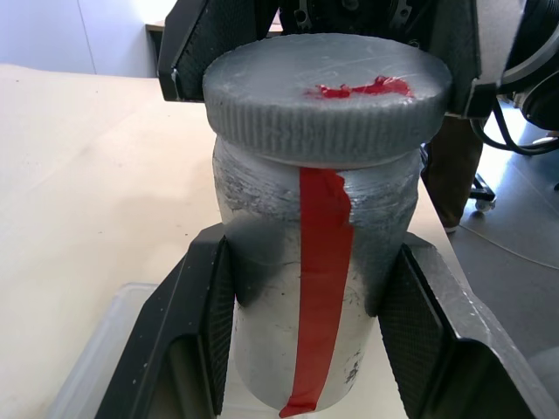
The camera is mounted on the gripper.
> what depth is the point at (237, 267) at
8.0 centimetres
> Would you say the point at (369, 310) is behind the point at (122, 240), depth-wise, from the camera's view? (yes/no)
no
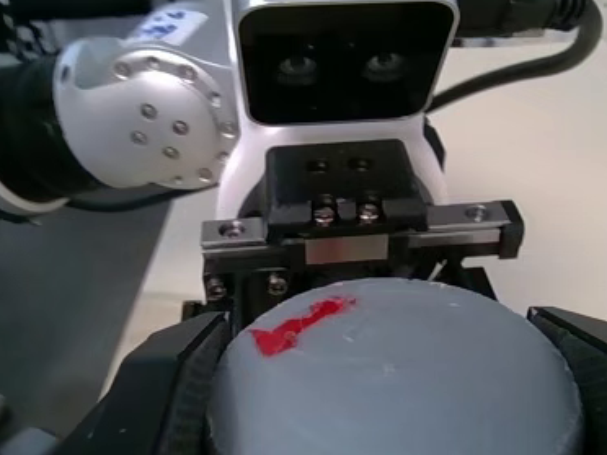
> what depth is the point at (413, 247) at
15.0 centimetres
> Would you say the point at (379, 33) is behind the point at (59, 157), depth-wise, from the camera's view? (yes/no)
no
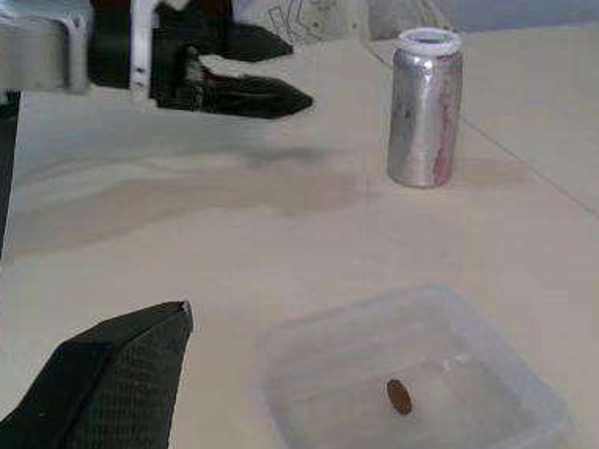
> what depth is the point at (403, 99) at
46.8 centimetres
